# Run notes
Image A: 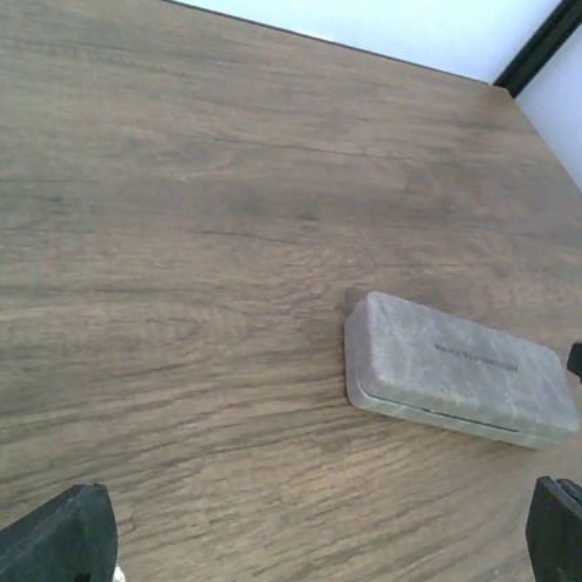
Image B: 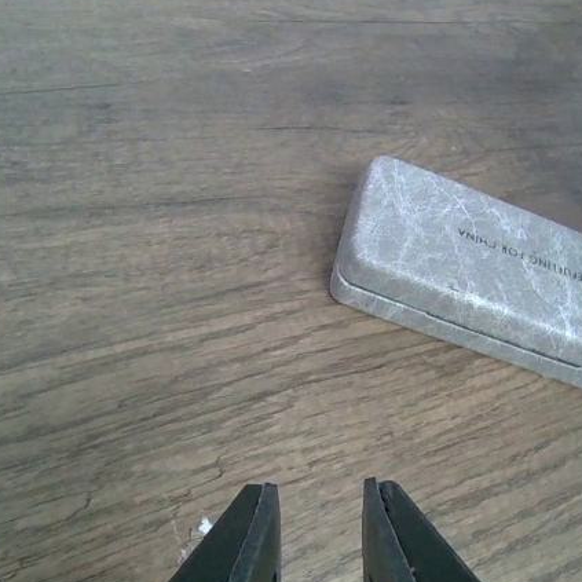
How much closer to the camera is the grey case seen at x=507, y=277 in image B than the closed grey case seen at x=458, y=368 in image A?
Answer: 3.8 inches
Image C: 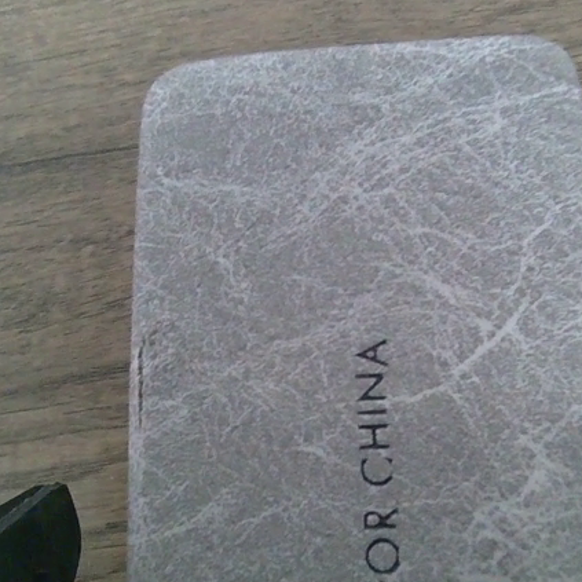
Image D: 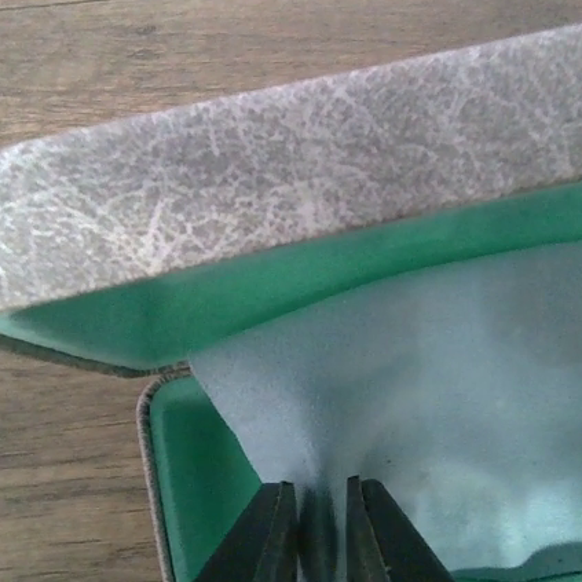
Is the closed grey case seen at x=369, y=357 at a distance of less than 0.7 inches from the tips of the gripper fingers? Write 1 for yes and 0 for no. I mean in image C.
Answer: 0
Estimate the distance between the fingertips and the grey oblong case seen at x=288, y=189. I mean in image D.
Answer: roughly 2.6 inches
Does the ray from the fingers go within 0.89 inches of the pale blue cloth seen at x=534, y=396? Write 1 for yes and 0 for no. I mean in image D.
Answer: 0
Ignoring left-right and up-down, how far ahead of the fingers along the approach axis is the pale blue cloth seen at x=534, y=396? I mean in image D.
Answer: roughly 1.0 inches
